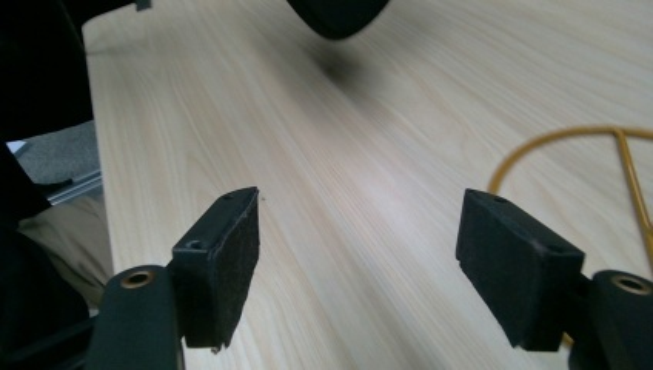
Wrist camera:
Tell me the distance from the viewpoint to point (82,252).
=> Approx. 0.339 meters.
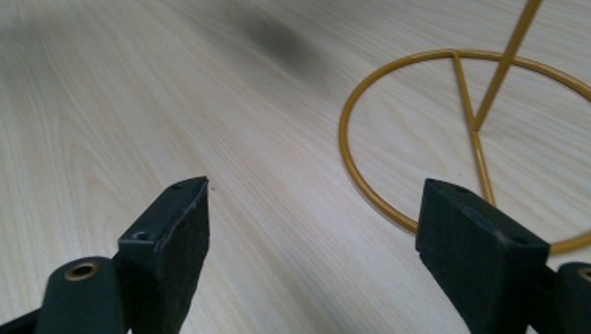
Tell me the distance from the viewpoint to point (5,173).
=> Approx. 0.232 meters.
